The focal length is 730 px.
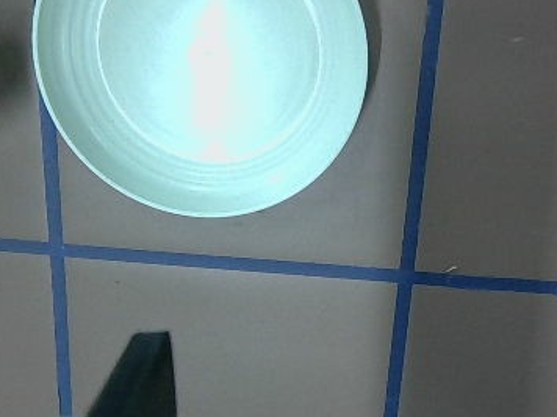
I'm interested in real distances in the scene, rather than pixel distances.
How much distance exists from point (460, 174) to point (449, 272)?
0.069 meters

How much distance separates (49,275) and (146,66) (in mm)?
168

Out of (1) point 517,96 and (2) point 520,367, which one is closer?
(1) point 517,96

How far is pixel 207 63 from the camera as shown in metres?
0.441

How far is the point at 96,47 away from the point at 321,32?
13.6 centimetres

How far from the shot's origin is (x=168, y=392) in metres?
0.143

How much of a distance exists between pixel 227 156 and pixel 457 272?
16.9 cm

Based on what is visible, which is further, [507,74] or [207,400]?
[207,400]

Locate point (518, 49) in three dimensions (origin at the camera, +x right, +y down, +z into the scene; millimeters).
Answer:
(143, -95, 421)

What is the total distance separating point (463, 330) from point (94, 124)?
10.89 inches

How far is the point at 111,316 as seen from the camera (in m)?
0.524

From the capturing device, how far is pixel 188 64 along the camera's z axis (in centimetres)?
44.3

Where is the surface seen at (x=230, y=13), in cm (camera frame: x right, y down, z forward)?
(-2.8, -11.5, 42.8)

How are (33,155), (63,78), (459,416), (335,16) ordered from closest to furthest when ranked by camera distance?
(335,16)
(63,78)
(33,155)
(459,416)

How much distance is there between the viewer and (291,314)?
1.663 feet

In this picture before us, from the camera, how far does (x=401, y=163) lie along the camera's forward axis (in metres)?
0.457

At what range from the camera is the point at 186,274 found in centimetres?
50.5

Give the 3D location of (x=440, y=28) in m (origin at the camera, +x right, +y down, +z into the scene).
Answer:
(0.096, -0.106, 0.423)

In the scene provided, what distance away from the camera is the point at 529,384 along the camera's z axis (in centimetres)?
50.7

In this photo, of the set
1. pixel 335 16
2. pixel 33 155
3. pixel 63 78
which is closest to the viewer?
pixel 335 16

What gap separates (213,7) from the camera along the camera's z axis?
428mm

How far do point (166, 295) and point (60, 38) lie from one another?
0.185 metres
